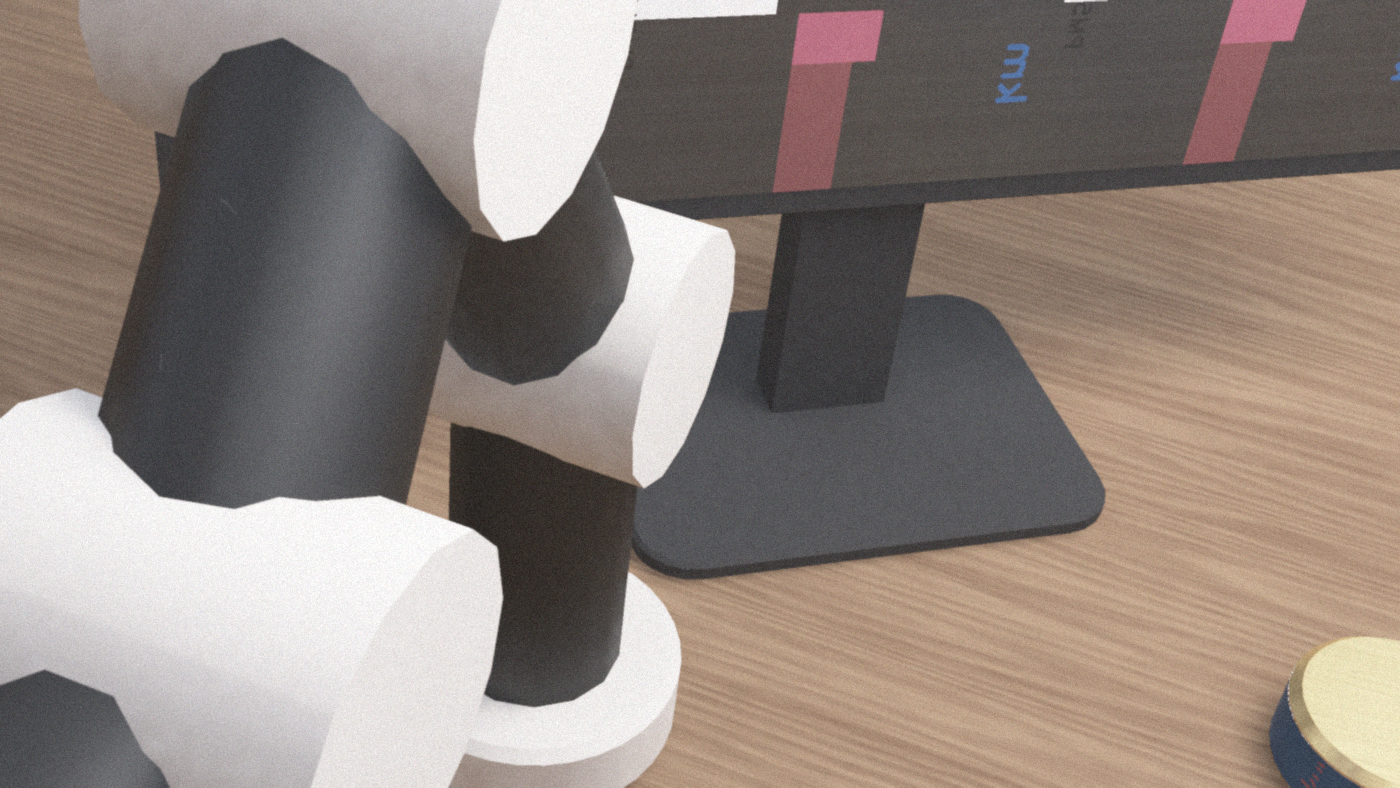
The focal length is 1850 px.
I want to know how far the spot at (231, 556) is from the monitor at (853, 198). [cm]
About 46.7 cm.
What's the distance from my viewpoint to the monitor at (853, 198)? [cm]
About 77.0 cm.
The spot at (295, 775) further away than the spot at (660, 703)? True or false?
False.
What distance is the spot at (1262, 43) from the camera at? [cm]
That's 77.6 cm.
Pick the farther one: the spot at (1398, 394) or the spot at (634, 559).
The spot at (1398, 394), by depth.
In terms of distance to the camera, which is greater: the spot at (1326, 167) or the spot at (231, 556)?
I think the spot at (1326, 167).
